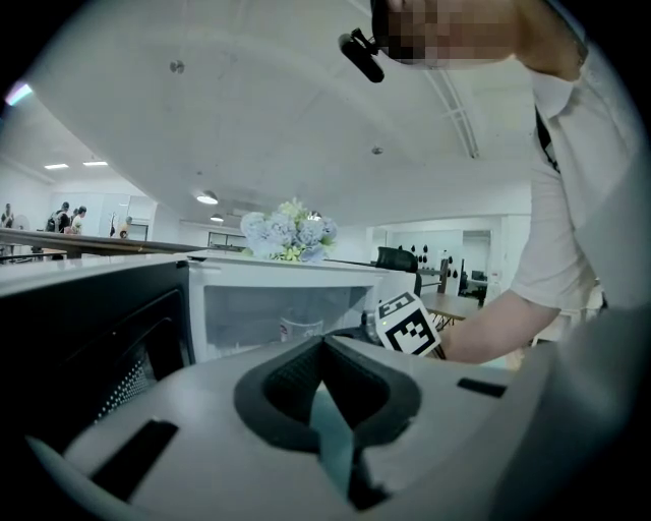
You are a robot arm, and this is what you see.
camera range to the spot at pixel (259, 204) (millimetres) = 5879
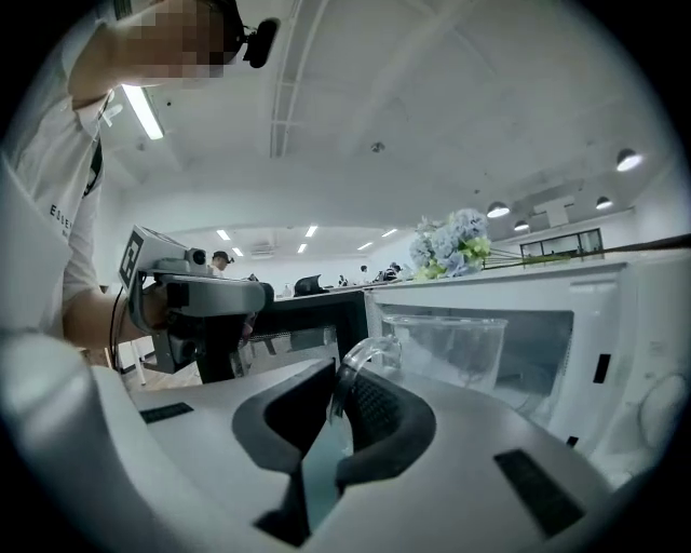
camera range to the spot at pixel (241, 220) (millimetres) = 2335
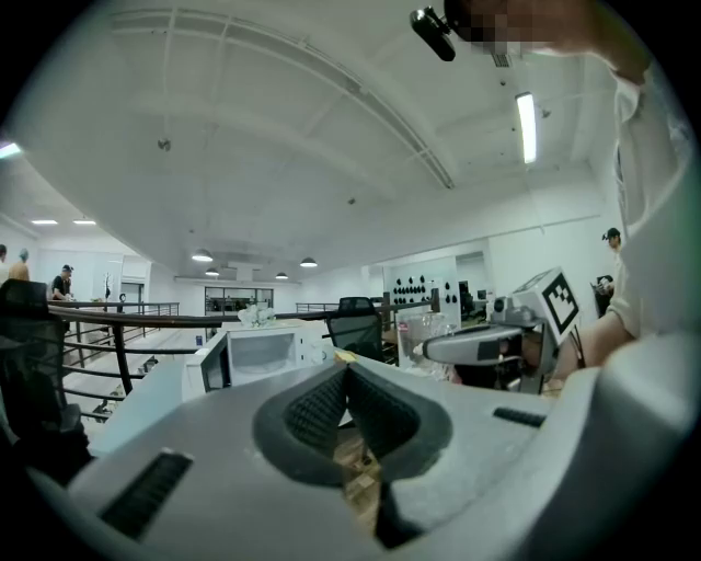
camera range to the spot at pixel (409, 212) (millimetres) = 3945
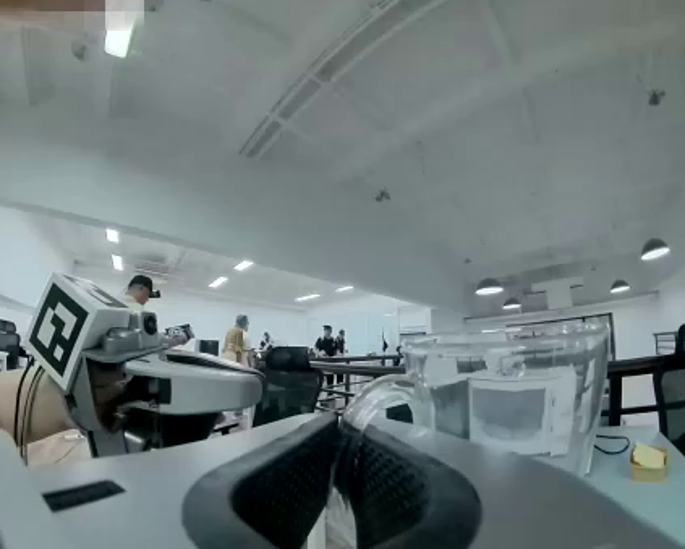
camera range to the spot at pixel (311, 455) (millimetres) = 80
